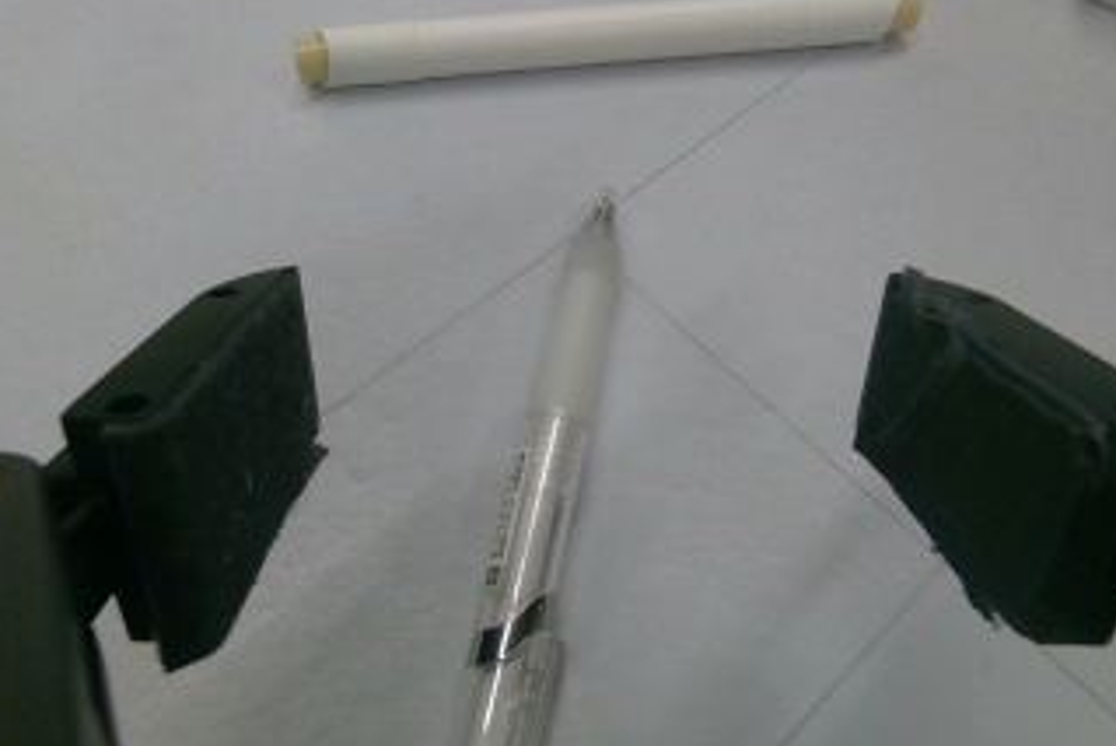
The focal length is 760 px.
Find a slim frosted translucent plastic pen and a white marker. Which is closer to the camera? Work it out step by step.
Slim frosted translucent plastic pen: pixel (516, 642), depth ≈ 12.0 cm
White marker: pixel (407, 50), depth ≈ 17.3 cm
Depths: 12.0 < 17.3
Answer: slim frosted translucent plastic pen
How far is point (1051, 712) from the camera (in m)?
0.12
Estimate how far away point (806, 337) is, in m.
0.15
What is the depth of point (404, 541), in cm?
13.1
